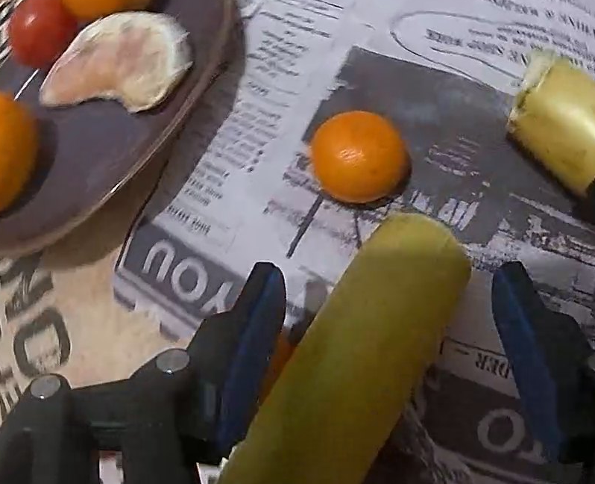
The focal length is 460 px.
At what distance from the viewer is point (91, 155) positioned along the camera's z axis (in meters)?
0.20

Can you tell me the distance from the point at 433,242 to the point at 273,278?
1.81 inches

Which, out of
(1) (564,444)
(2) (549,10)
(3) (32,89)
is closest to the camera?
(1) (564,444)

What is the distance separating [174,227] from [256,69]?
0.260 feet

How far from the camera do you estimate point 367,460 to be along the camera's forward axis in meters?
0.12

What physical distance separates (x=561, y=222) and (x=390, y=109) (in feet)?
0.27

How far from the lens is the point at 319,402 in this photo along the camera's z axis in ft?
0.38

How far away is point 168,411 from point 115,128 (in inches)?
6.43

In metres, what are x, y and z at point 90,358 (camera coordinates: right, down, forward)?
(-0.091, 0.053, 0.182)

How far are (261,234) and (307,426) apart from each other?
0.266 feet

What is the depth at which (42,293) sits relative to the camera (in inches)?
7.72

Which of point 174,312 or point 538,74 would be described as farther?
point 174,312

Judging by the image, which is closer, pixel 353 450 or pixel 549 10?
pixel 353 450

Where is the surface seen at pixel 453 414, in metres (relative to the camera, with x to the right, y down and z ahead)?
(0.047, 0.058, 0.136)

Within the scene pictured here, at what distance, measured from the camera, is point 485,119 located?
6.49 inches

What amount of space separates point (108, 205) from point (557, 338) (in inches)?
7.23

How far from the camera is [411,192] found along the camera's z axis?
6.53 inches

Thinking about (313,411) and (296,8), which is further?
(296,8)

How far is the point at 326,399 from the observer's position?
115 millimetres

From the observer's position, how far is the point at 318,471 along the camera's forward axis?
0.350 feet

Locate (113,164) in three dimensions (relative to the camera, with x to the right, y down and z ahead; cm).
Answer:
(-8.1, -3.0, 18.7)

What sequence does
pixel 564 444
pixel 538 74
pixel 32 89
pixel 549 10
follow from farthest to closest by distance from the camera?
pixel 32 89
pixel 549 10
pixel 538 74
pixel 564 444

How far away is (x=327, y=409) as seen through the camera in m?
0.11
